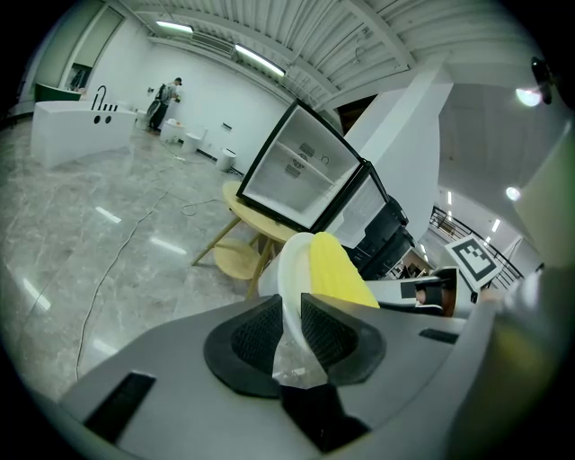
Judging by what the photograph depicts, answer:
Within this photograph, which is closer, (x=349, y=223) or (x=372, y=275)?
(x=349, y=223)

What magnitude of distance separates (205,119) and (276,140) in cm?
399.8

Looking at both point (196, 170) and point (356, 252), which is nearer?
point (356, 252)

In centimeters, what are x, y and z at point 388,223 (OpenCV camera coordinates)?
(97.8, -6.1, 116.4)

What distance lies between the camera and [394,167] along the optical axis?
2.330 ft

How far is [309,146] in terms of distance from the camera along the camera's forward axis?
0.689m

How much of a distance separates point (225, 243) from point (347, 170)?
0.919m

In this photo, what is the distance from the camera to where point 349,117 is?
7.245ft

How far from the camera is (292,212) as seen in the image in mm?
755

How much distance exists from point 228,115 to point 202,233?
3477 millimetres

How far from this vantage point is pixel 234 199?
57.8 cm

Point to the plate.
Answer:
(292,265)

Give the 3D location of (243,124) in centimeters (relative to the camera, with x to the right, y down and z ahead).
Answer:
(-121.4, -278.6, 297.8)

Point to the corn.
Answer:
[337, 270]

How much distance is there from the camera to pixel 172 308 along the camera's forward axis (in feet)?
1.967

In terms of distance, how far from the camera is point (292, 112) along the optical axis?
0.424 meters

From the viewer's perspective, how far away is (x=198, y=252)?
1.034 m

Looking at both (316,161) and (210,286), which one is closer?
(316,161)

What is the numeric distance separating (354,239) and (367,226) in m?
0.412
